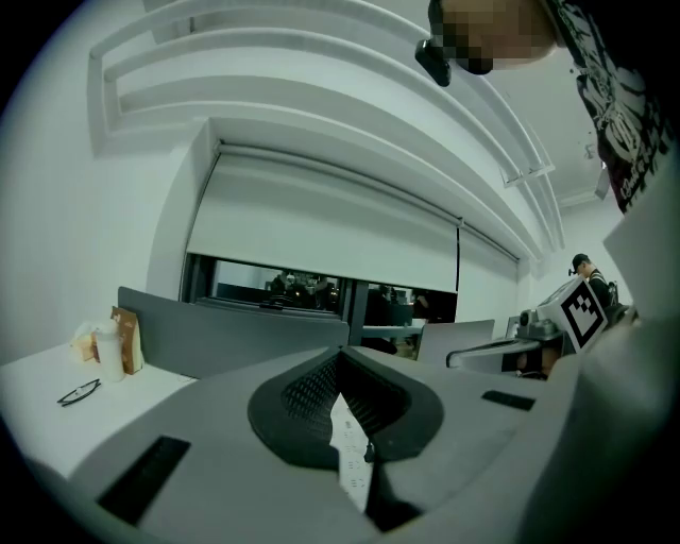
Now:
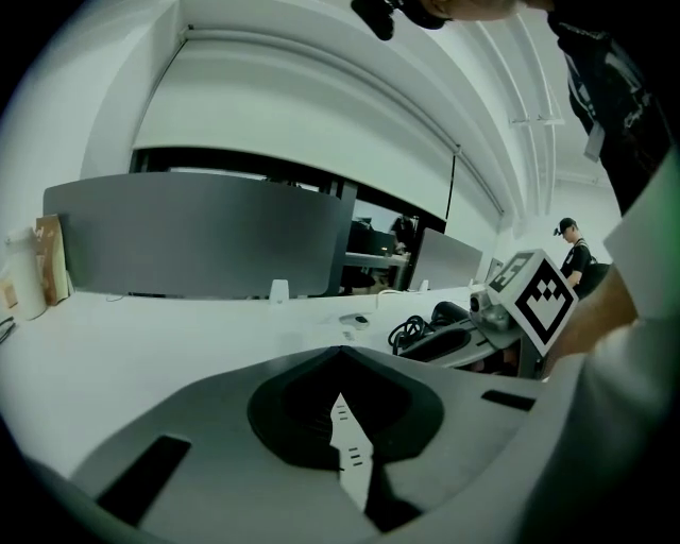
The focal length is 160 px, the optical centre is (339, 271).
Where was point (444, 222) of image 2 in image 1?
[455, 294]
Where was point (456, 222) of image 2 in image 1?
[467, 290]
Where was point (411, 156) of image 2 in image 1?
[415, 245]
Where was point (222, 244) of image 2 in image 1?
[269, 358]
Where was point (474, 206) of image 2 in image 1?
[485, 268]
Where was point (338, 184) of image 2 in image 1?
[352, 283]
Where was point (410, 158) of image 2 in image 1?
[414, 247]
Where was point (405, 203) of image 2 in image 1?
[413, 287]
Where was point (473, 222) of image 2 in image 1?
[486, 283]
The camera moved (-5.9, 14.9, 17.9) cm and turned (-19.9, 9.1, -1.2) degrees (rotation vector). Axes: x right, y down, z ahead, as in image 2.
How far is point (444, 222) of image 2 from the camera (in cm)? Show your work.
In image 1: (455, 294)
Lens distortion: too large to triangulate
Depth ~ 102.5 cm
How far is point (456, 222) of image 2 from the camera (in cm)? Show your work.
In image 1: (467, 290)
Lens distortion: too large to triangulate
Depth ~ 109.1 cm
